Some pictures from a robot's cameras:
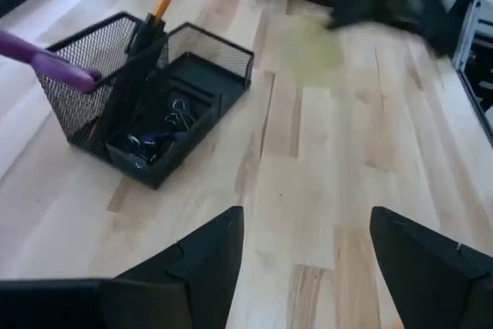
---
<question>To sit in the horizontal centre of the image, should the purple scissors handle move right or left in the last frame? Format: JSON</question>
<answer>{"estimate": "right"}</answer>
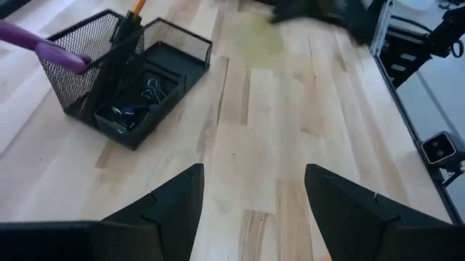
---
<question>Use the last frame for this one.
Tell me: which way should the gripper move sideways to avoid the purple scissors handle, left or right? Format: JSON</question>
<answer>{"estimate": "right"}</answer>
